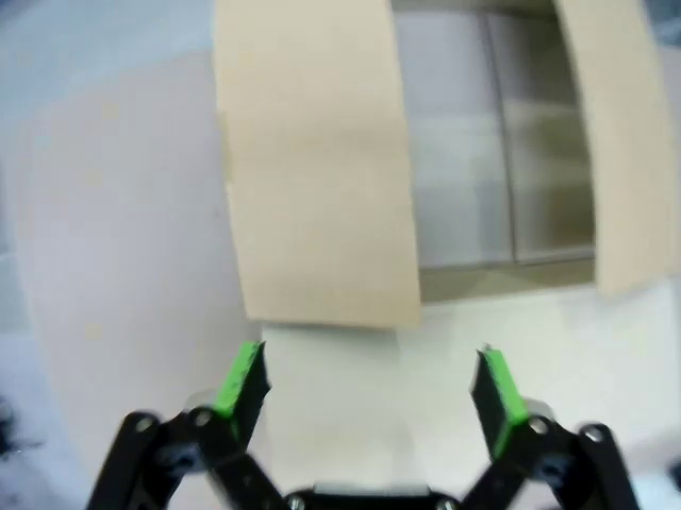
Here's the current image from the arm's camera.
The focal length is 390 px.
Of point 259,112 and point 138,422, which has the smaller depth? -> Point 138,422
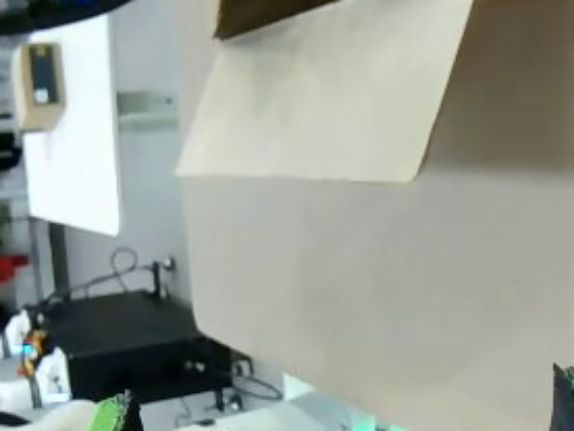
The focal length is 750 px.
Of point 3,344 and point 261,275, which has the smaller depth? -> Point 261,275
